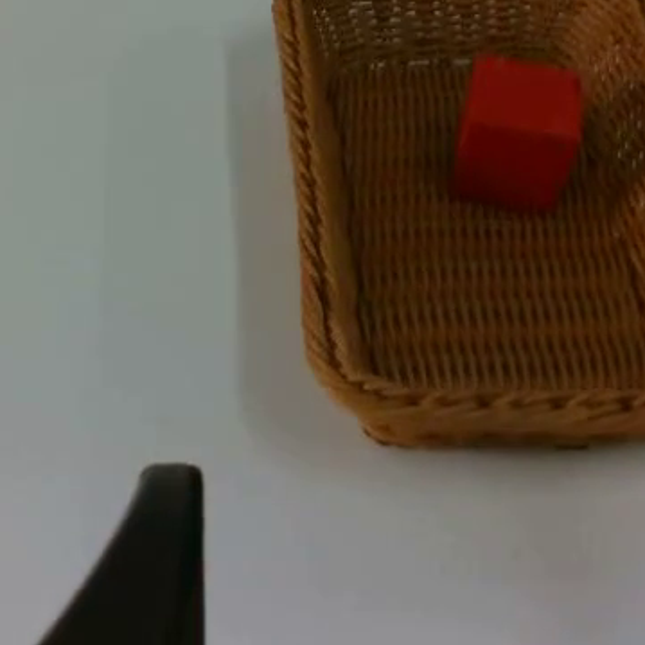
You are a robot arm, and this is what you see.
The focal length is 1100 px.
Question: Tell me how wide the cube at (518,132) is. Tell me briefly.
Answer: About 2.1 inches, judging by the image.

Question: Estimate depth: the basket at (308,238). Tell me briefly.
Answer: Roughly 17.9 inches from the viewpoint.

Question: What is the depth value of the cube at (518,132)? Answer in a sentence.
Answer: It's roughly 19.5 inches from the lens.

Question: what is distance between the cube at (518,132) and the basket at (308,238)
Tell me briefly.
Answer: Roughly 4.6 inches in a straight line.

